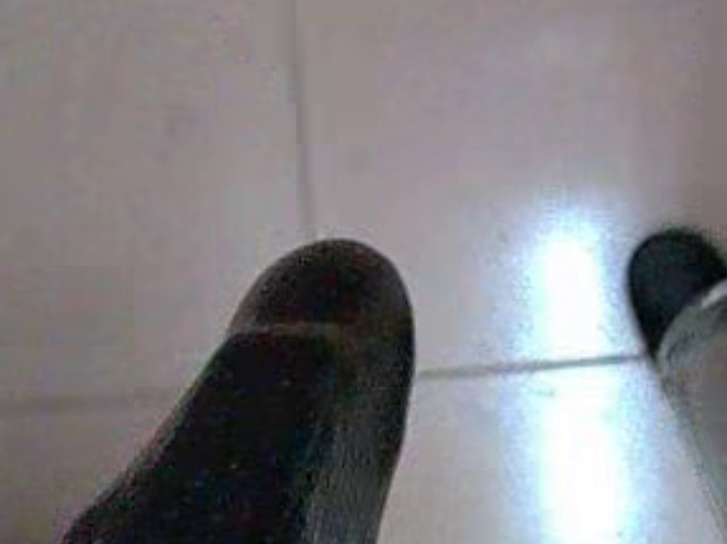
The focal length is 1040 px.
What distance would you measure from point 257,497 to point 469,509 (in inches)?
25.56

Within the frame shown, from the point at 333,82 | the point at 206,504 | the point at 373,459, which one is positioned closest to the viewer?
the point at 206,504

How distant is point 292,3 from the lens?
2.291 ft

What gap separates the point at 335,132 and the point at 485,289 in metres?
0.146

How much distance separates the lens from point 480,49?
0.668m

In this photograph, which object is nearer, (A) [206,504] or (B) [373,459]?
(A) [206,504]

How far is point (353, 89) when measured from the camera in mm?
694

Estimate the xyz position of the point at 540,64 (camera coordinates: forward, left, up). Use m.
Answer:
(0.658, -0.116, 0.137)

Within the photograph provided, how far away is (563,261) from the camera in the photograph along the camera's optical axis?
0.663m

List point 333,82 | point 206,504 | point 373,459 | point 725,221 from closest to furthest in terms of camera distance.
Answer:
point 206,504 < point 373,459 < point 725,221 < point 333,82

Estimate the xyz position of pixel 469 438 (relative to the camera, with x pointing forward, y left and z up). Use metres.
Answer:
(0.690, -0.072, -0.112)

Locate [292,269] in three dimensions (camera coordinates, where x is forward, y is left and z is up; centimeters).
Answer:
(9.6, 0.6, 0.0)

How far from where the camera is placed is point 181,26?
28.37 inches

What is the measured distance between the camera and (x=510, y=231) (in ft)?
2.202

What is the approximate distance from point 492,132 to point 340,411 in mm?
611

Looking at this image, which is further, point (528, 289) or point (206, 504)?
point (528, 289)

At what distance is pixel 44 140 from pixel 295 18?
199mm

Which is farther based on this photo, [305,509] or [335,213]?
[335,213]

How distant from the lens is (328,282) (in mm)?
94

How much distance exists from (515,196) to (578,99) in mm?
76

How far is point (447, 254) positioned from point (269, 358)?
0.610 m

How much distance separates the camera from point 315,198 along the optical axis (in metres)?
0.707

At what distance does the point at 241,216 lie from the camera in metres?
0.722
